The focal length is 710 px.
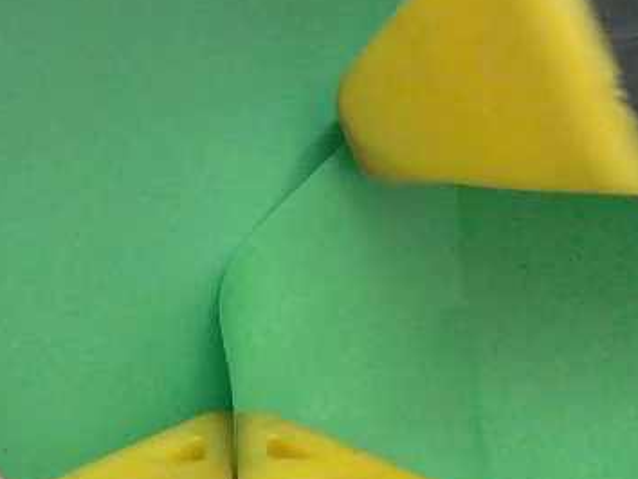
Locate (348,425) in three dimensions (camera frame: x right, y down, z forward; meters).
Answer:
(0.004, 0.026, 0.104)

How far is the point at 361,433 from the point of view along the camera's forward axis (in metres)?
0.105

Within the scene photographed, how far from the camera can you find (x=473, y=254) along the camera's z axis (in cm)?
11.9

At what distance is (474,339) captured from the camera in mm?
118

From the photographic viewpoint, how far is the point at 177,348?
9.5 centimetres

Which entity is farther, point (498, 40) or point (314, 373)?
point (314, 373)

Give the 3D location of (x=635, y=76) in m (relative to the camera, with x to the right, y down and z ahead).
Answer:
(0.031, -0.016, 0.072)

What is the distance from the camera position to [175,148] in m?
0.098

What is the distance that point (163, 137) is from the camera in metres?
0.097

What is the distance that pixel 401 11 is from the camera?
86 mm

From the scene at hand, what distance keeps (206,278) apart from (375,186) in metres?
0.032

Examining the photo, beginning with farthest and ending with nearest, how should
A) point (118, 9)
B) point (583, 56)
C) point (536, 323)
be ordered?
point (536, 323)
point (118, 9)
point (583, 56)

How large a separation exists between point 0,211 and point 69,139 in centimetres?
1.3

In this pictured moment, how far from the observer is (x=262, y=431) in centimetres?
8.6

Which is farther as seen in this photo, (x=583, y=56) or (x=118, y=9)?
(x=118, y=9)

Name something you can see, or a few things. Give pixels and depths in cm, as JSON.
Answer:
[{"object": "sheet", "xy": [8, 83], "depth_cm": 8.7}]

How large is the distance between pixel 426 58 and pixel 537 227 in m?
0.051
